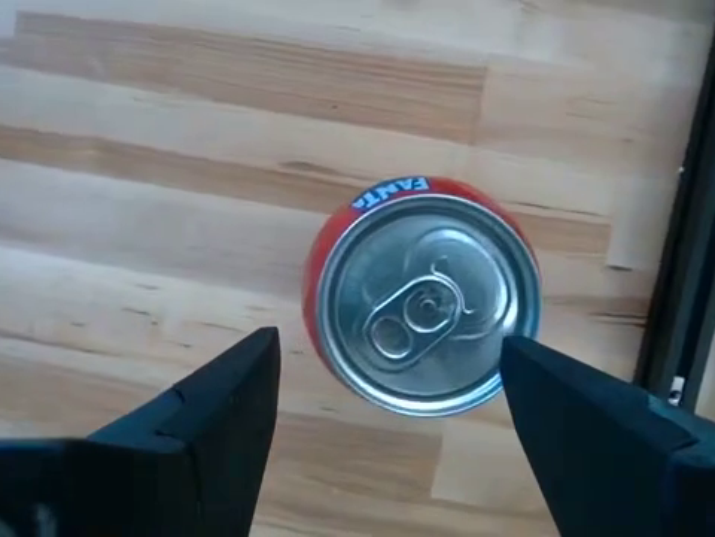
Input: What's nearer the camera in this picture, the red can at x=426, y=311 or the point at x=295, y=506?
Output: red can at x=426, y=311
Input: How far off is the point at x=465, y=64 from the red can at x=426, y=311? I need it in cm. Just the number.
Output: 14.5
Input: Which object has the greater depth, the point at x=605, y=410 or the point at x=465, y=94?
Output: point at x=465, y=94
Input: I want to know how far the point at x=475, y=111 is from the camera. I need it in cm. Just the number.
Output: 22.9
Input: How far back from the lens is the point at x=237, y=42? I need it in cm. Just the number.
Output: 22.8
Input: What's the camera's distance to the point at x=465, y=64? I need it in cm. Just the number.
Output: 22.7
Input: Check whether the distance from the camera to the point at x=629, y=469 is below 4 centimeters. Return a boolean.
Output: False
